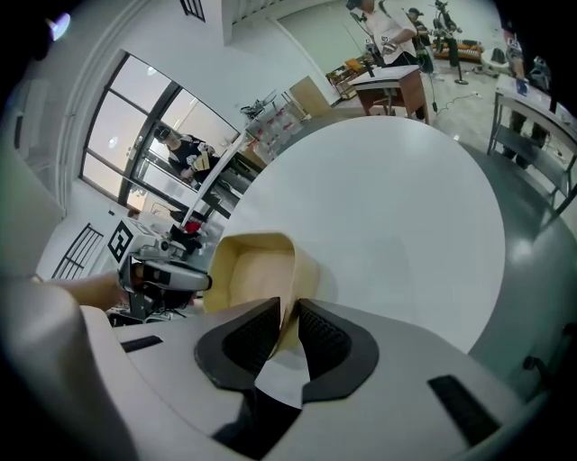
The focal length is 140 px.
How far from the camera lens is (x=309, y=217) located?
0.675 ft

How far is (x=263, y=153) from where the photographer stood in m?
2.099

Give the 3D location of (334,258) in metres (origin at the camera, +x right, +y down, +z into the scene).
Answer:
(0.052, 0.029, 0.149)

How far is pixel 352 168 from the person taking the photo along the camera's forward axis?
187 mm

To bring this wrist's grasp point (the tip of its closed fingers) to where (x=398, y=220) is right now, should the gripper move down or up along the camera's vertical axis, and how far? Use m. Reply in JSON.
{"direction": "up", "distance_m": 0.067}

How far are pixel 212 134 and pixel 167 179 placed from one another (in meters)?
1.630

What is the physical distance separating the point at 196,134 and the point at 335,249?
387.7 centimetres

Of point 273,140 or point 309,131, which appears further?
point 273,140

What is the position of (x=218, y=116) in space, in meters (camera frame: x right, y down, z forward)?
(-1.571, -2.606, 2.301)

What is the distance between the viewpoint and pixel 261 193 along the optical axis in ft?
1.113

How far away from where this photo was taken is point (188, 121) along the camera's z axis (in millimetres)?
2131

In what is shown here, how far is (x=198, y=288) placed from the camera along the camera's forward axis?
169 mm

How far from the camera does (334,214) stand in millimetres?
178

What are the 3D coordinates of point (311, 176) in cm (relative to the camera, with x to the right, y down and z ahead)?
(4.1, -10.4, 24.1)

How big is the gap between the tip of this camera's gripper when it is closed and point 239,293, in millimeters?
101

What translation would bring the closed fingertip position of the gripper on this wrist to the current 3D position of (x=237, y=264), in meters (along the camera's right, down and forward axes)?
(-0.068, -0.008, 0.083)

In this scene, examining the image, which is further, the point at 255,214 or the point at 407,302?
the point at 255,214

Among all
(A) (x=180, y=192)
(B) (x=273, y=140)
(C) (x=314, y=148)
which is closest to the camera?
(C) (x=314, y=148)

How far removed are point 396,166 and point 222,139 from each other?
371.4cm

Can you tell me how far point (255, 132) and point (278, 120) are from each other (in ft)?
1.613

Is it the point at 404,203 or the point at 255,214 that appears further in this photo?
the point at 255,214

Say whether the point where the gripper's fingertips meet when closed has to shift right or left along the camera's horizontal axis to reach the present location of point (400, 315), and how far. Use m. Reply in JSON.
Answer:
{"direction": "right", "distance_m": 0.100}

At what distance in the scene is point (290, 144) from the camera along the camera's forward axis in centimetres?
219.8

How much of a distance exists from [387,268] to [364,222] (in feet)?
0.190

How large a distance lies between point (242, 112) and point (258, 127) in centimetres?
40.6

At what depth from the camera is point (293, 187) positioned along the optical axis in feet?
0.863

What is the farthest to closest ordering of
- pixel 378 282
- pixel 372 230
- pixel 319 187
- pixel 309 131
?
1. pixel 309 131
2. pixel 319 187
3. pixel 372 230
4. pixel 378 282
